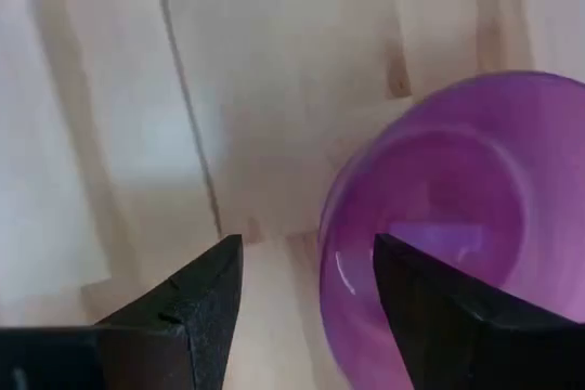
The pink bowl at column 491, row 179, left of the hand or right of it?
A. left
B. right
B.
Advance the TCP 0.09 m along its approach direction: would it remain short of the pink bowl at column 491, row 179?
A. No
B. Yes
A.
